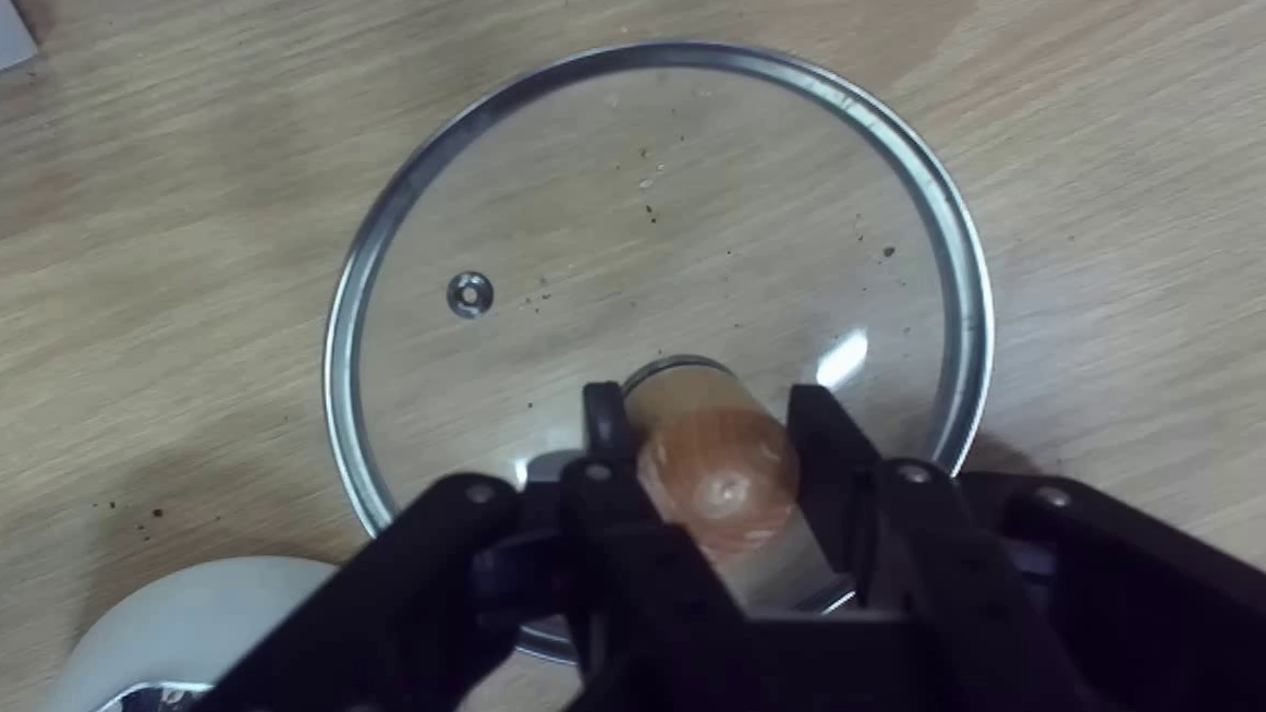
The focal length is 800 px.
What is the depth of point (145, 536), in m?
0.30
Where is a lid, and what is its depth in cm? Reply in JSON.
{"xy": [678, 203], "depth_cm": 29.4}
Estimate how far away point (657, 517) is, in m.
0.11
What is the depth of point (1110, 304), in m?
0.34
